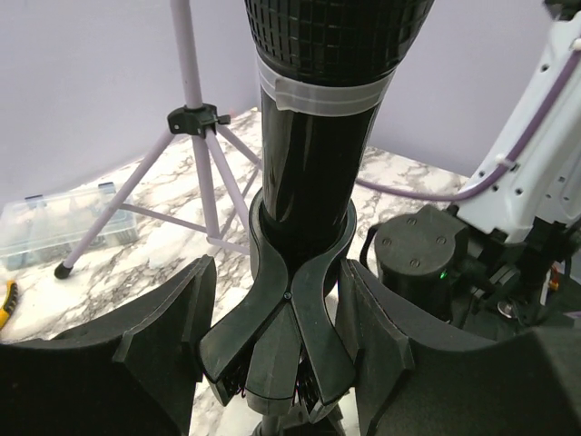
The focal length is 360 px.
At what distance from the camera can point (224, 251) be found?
1.936 ft

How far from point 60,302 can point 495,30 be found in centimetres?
87.0

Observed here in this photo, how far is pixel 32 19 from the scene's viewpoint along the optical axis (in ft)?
1.87

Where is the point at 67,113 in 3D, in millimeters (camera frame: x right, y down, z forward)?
(-428, -207, 667)

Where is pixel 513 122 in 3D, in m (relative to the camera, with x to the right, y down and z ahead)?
(0.181, -0.082, 0.290)

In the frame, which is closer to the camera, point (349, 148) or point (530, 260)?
point (349, 148)

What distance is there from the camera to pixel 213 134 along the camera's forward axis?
1.314 feet

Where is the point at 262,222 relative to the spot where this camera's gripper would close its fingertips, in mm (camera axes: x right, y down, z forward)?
(-7, -19, 9)

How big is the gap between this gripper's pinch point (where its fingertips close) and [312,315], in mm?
27

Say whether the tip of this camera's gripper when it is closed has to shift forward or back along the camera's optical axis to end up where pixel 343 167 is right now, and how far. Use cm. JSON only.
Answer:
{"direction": "back", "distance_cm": 2.6}

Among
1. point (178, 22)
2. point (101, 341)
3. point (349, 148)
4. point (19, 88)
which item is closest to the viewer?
point (101, 341)

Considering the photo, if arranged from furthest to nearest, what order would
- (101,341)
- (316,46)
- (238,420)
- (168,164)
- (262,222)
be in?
(168,164)
(238,420)
(262,222)
(316,46)
(101,341)

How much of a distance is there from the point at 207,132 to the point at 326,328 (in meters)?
0.32

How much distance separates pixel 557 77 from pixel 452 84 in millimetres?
547

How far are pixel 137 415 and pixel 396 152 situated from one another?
0.90 metres

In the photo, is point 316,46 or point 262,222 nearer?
point 316,46

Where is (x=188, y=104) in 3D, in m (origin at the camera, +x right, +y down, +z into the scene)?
(-0.117, -0.131, 0.395)

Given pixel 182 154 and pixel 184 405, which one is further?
pixel 182 154

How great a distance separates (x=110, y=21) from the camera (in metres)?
0.66

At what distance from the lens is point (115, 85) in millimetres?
719

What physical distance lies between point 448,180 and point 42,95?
817 mm

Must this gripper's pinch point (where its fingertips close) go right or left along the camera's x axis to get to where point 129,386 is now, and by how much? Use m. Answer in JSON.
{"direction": "left", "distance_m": 0.026}

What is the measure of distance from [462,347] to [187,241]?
583 millimetres

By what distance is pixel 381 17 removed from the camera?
0.271ft

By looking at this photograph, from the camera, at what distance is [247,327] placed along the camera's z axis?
127mm

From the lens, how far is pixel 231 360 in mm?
119

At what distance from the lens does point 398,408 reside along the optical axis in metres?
0.07
